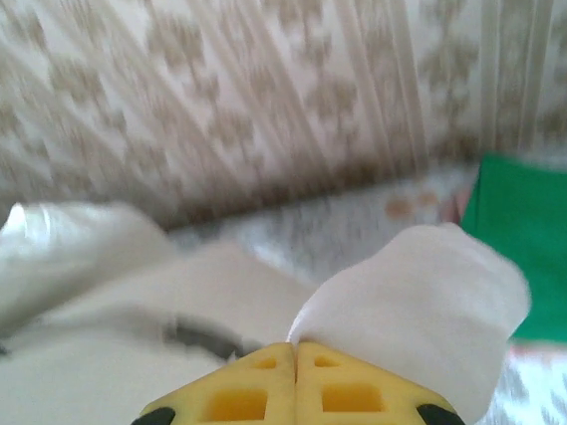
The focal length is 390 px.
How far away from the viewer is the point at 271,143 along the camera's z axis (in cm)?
54.7

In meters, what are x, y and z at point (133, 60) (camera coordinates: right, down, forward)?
(-0.174, -0.176, 0.450)

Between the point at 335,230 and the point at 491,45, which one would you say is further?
the point at 335,230

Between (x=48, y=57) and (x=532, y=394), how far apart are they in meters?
0.630

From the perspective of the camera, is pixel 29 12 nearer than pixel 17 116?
Yes

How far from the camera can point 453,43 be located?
1.397 feet

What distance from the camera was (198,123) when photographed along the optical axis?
0.523m

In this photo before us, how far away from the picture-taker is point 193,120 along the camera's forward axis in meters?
0.518

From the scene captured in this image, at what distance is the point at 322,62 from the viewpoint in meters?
0.449

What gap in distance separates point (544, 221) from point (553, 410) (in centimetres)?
18.7

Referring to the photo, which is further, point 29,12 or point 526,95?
point 526,95

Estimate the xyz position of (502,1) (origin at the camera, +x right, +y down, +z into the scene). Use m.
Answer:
(0.224, -0.216, 0.390)

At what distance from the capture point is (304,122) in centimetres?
51.7

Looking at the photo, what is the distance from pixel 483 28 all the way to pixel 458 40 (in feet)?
0.086

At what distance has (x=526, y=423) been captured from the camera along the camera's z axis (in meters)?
0.358

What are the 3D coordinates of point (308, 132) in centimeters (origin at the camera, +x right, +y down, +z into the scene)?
(3.4, -10.9, 53.1)

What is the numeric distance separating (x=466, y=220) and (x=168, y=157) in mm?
411

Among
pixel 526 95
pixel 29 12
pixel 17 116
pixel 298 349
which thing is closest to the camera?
pixel 298 349

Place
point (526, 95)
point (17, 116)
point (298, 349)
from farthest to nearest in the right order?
point (17, 116) > point (526, 95) > point (298, 349)

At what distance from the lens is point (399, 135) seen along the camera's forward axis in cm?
53.1

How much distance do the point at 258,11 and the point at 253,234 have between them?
0.328 meters

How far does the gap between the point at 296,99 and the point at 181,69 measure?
14.2 centimetres

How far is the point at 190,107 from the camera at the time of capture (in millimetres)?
502
